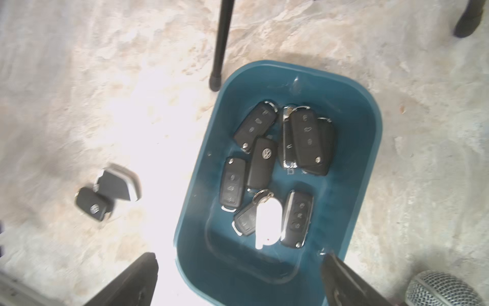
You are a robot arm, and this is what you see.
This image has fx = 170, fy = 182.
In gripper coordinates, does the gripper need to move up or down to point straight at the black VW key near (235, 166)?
down
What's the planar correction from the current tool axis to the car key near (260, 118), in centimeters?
right 2.8, up 3.1
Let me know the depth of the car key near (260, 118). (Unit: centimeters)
23.2
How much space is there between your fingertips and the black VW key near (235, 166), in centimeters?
14.7
